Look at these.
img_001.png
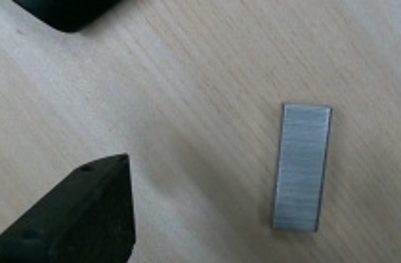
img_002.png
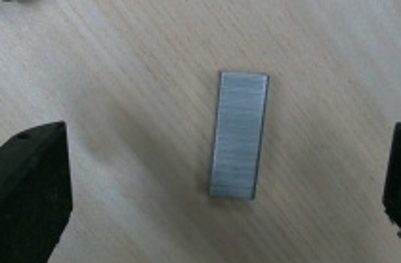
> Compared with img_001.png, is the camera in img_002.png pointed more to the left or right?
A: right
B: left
A
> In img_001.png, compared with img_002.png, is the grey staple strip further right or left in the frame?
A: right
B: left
A
